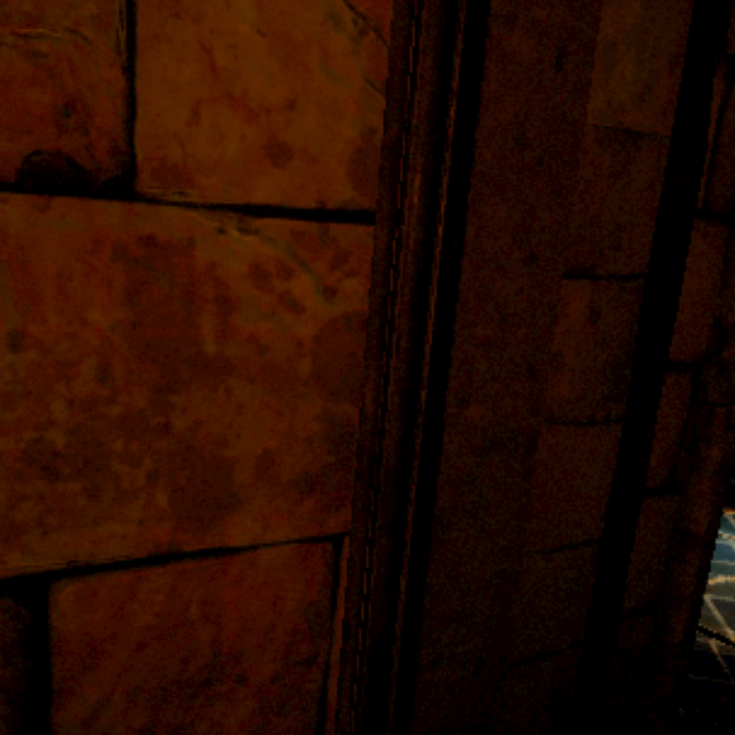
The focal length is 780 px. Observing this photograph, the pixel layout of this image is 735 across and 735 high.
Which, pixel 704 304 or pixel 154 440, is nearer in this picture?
pixel 154 440

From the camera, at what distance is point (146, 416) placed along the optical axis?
147 centimetres

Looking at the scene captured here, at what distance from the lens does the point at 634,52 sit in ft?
6.94

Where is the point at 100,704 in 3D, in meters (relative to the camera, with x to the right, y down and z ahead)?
(-0.56, 0.71, 1.49)

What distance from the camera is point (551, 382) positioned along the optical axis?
7.02ft

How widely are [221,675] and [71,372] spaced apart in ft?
2.57

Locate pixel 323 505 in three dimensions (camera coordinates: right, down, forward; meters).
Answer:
(-0.11, 0.32, 1.77)

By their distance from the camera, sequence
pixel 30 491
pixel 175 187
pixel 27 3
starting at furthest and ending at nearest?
pixel 175 187 > pixel 30 491 > pixel 27 3

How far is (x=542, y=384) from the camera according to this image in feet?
6.37

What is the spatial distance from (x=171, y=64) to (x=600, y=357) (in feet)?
4.45

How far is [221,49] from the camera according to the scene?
1.48 meters

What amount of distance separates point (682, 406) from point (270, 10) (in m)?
1.52

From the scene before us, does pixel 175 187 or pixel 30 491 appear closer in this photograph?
pixel 30 491

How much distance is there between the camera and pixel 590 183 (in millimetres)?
2100

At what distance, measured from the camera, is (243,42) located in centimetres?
150

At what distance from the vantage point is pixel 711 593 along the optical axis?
635 centimetres

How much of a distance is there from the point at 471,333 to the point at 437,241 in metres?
0.21

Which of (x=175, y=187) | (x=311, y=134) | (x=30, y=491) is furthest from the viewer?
(x=311, y=134)

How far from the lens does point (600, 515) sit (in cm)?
236

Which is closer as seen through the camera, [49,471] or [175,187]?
[49,471]

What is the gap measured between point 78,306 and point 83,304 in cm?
1

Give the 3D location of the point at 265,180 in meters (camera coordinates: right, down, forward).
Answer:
(-0.21, -0.36, 1.57)

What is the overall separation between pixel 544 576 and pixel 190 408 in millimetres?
1226
